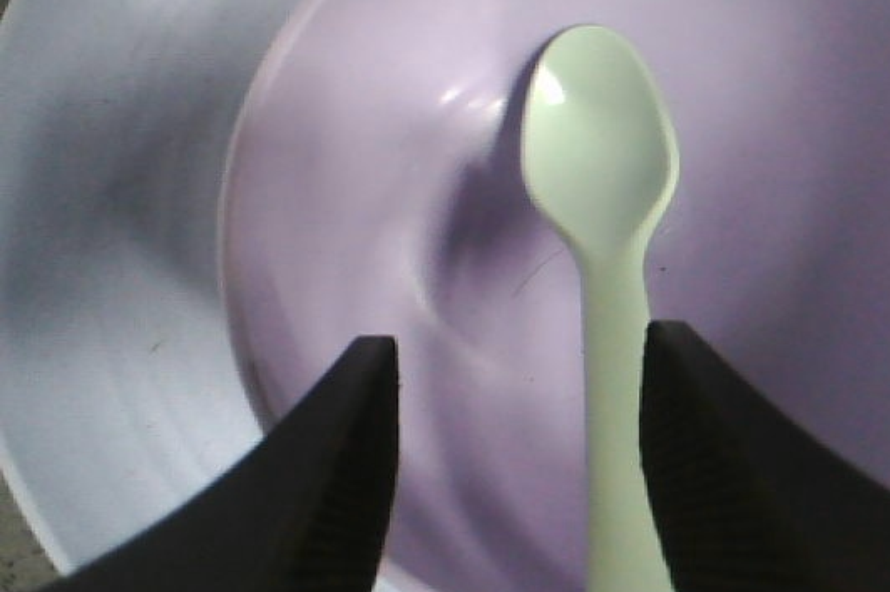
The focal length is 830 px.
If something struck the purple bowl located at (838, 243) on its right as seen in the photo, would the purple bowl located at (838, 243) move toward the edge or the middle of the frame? The middle.
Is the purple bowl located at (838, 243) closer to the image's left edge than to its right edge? No.
